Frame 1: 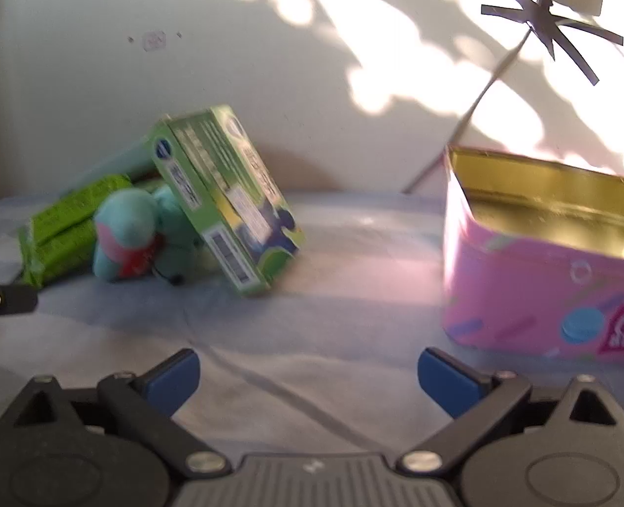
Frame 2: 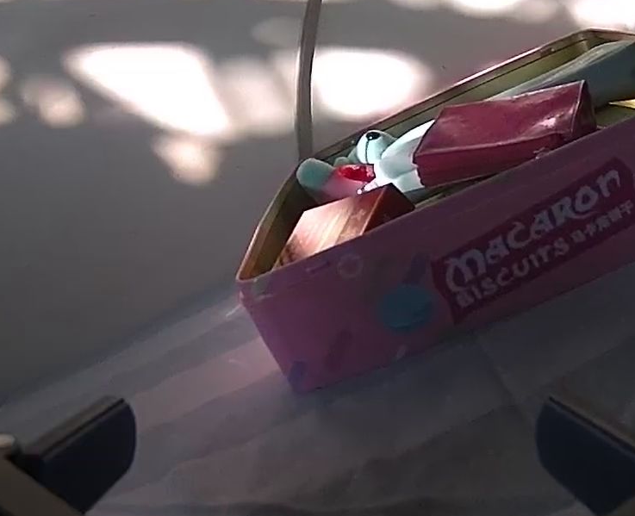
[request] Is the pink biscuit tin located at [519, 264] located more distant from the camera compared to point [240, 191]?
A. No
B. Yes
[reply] A
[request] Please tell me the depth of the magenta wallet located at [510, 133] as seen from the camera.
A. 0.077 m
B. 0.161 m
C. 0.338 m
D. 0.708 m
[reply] C
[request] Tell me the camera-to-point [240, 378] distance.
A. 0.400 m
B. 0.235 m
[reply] A
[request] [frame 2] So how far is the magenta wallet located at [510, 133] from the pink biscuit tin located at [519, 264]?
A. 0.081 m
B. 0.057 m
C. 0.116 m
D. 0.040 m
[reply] A
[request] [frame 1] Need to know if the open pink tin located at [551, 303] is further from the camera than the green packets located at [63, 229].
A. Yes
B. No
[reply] B
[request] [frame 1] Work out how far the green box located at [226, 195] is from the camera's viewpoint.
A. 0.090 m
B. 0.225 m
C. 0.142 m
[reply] B
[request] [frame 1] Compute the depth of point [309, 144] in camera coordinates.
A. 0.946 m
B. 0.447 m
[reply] B
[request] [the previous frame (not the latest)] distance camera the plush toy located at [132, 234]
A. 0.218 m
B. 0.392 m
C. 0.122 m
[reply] A
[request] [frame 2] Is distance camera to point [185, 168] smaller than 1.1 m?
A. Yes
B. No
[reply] A
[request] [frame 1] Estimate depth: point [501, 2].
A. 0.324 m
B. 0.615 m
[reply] A
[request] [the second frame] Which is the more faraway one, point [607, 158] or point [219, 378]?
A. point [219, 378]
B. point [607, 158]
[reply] A
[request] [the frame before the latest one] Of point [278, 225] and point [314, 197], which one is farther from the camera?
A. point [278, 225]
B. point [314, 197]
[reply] B
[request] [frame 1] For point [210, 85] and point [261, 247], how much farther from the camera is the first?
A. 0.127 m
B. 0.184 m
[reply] B
